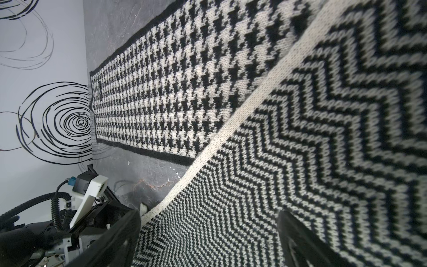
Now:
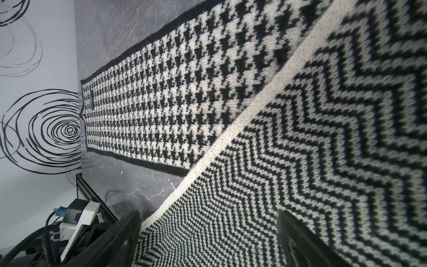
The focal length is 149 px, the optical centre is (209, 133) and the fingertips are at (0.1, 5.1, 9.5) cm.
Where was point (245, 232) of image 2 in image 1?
[254, 225]
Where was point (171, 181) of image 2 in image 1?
[177, 171]
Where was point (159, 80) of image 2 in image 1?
[163, 65]
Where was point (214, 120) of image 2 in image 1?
[221, 104]
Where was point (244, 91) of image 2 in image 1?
[255, 69]
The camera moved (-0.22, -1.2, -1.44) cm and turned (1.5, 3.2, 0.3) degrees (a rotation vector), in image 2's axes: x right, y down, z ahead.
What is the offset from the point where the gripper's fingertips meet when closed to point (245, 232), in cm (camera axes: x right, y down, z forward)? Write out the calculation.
In image 1: (254, 225)
Lens distortion: small
Without the rotation = (254, 225) rotated by (-1.5, -3.2, -0.3) degrees = (246, 229)
Disparity in y = 229 − 232 = -3 px, too small to triangulate
Depth ≈ 17.8 cm
Right of the camera ≈ 4.4 cm
Down from the camera ≈ 11.0 cm
Offset = (right, down, depth) − fingertips = (4.4, 11.0, 17.8) − (0.1, 5.1, 9.5) = (4.3, 5.9, 8.3) cm
Between the fingers? no
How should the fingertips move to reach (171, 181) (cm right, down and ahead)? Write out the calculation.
In image 1: (177, 171)
Lens distortion: small
Without the rotation = (177, 171) rotated by (-1.5, -3.2, -0.3) degrees = (168, 176)
Disparity in y = 176 − 181 = -5 px, too small to triangulate
Depth ≈ 25.6 cm
Right of the camera ≈ -6.5 cm
Down from the camera ≈ 7.8 cm
Offset = (right, down, depth) − fingertips = (-6.5, 7.8, 25.6) − (0.1, 5.1, 9.5) = (-6.6, 2.7, 16.1) cm
Between the fingers? no
